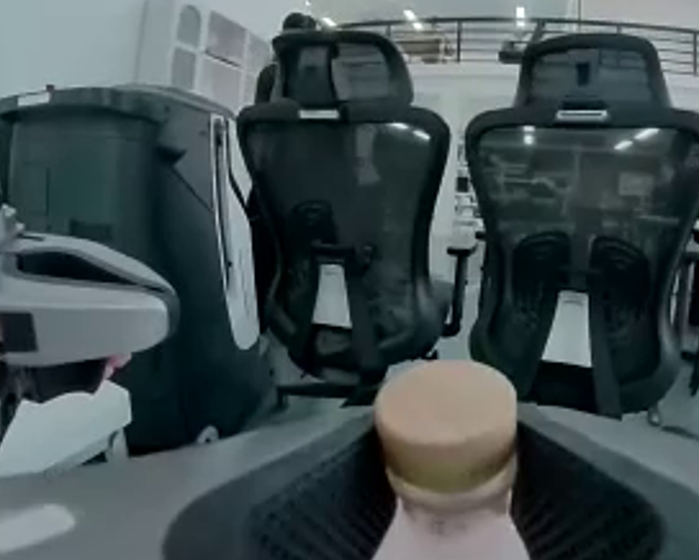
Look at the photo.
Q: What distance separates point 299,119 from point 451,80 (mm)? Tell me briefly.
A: Between point 299,119 and point 451,80, the distance is 4871 millimeters.
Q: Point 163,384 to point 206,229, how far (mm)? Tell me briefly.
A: Measured in 3D, the distance from point 163,384 to point 206,229 is 420 millimeters.
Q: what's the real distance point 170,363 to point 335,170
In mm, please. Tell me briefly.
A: The distance of point 170,363 from point 335,170 is about 632 millimeters.
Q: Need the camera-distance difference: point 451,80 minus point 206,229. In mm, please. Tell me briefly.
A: Point 451,80 sits deeper in the scene than point 206,229, by 3661 millimeters.
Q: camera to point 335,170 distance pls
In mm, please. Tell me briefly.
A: The distance between the lens and point 335,170 is 867 millimeters.
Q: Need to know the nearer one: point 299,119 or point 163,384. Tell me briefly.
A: Of point 299,119 and point 163,384, the shallower in depth is point 299,119.
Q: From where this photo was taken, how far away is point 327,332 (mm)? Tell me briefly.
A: From where the picture was taken, point 327,332 is about 1010 millimeters away.
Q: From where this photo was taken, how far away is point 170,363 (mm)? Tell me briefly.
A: The distance between the lens and point 170,363 is 995 millimeters.
